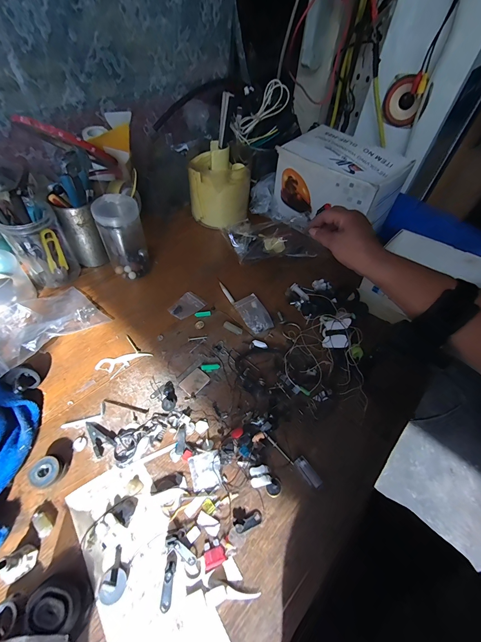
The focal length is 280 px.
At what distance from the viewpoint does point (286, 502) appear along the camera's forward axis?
0.968 ft

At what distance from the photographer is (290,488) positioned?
0.992 ft

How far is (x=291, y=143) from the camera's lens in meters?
0.52

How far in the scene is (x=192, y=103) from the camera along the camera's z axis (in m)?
0.60

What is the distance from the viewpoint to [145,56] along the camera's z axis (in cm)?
53.0

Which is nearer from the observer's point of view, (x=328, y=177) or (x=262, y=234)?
(x=328, y=177)

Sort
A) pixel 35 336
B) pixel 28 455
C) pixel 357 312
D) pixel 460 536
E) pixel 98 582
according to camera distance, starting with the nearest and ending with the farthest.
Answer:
1. pixel 98 582
2. pixel 28 455
3. pixel 35 336
4. pixel 357 312
5. pixel 460 536

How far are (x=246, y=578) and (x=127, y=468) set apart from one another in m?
0.16

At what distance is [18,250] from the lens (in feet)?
1.34

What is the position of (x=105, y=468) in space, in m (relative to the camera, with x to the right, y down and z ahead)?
(-0.149, 0.162, 0.308)

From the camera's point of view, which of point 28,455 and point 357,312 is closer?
point 28,455

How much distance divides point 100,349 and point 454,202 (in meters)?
1.67

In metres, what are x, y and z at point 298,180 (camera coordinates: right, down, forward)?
(0.108, -0.261, 0.522)

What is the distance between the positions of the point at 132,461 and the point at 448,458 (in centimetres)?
118.9

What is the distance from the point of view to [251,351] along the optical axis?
1.343ft

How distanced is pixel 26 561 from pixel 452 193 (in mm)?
1782

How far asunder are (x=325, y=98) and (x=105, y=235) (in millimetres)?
541

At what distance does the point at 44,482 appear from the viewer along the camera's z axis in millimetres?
283

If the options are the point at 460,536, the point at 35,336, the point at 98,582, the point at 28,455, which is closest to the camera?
the point at 98,582

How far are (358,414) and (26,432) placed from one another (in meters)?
0.39

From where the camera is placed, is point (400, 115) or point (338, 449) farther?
point (400, 115)

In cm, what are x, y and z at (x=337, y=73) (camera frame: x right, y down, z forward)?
(19.5, -50.0, 56.7)

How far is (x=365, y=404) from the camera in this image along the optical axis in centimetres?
36.4
